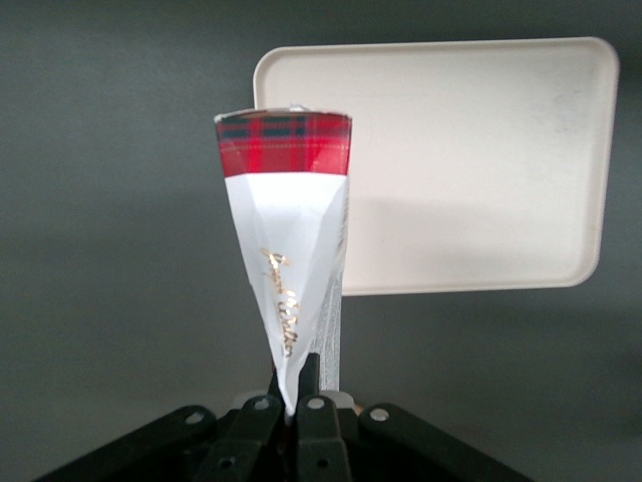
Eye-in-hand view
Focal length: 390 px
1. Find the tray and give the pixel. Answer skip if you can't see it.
(472, 161)
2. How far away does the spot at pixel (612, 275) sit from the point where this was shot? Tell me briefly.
It's roughly 0.451 metres from the lens.
